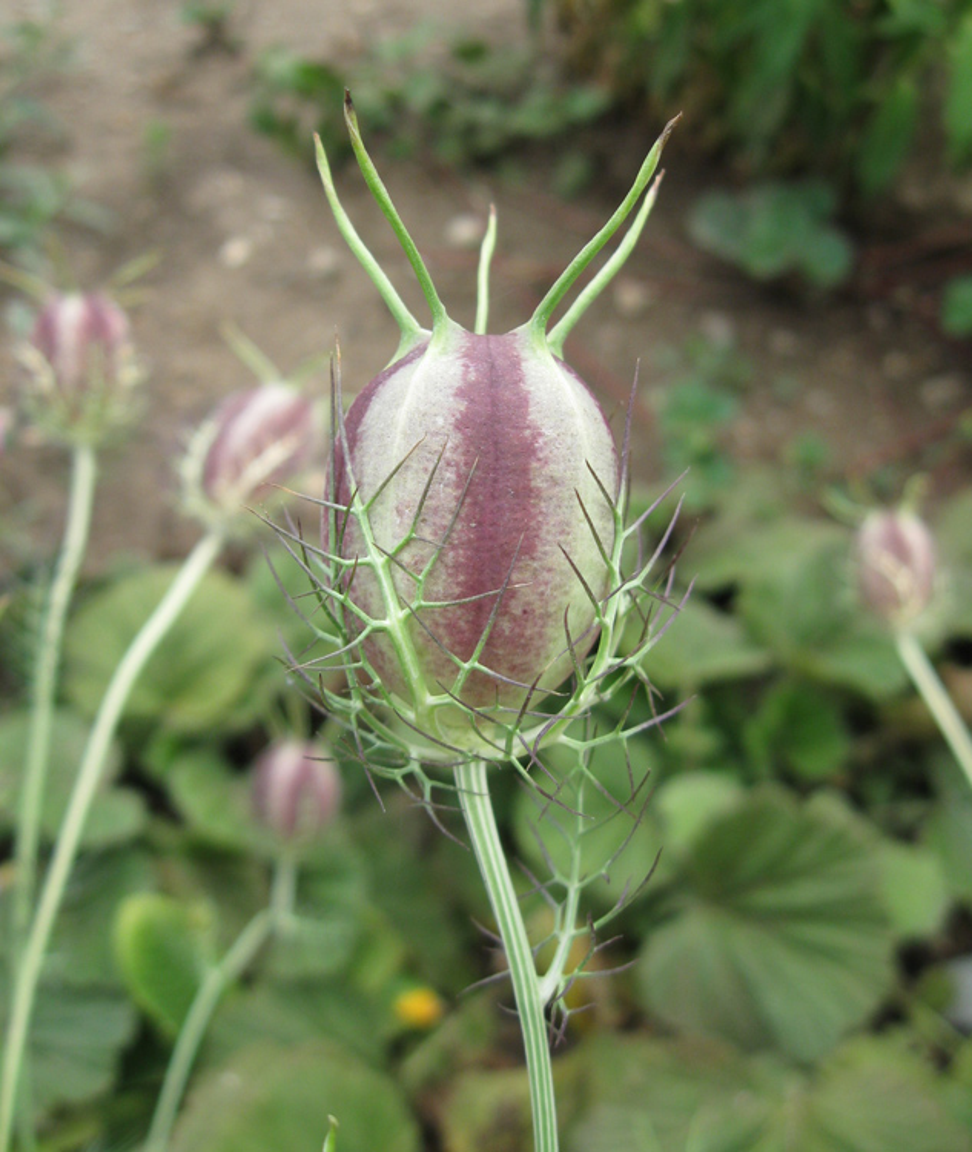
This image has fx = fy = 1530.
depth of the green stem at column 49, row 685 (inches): 7.7
